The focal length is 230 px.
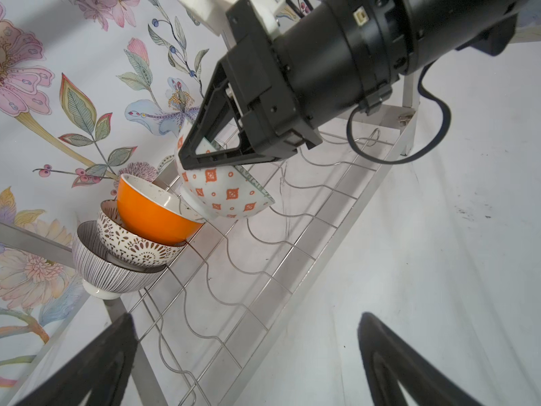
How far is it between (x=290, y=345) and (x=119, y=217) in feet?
0.757

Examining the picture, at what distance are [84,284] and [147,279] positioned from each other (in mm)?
73

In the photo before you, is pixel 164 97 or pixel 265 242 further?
pixel 164 97

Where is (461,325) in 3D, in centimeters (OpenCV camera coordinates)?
(15.8, 9.6, 21.1)

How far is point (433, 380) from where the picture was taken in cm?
6.7

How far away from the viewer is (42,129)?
1.005 feet

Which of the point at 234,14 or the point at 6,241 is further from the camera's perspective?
the point at 6,241

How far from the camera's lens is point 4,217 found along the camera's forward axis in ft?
0.975

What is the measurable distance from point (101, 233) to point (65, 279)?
0.820 ft

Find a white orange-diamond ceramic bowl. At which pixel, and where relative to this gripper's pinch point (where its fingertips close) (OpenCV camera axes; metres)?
(228, 196), offset (-0.026, -0.054, 0.093)

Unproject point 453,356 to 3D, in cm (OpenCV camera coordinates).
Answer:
(14.6, 11.5, 20.3)

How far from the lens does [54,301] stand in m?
0.369

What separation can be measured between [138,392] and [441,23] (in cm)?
31.4

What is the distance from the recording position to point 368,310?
236 millimetres

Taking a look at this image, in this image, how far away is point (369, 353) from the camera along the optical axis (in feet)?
0.303

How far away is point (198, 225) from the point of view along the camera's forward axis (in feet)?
0.927

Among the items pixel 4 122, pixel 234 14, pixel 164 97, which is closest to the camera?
pixel 234 14

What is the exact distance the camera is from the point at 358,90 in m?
0.127
